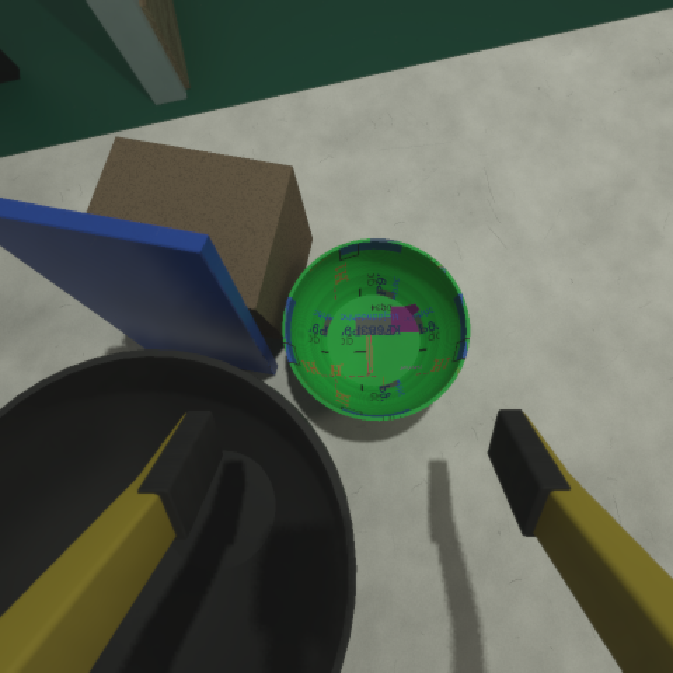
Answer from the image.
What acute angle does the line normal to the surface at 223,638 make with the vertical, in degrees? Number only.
50
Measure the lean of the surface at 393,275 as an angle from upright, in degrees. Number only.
31
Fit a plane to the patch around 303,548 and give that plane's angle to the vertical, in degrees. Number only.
39
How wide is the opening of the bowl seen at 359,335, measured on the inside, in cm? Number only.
9.5
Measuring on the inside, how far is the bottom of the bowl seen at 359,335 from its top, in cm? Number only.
3.9
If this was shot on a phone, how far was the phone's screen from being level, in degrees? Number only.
12
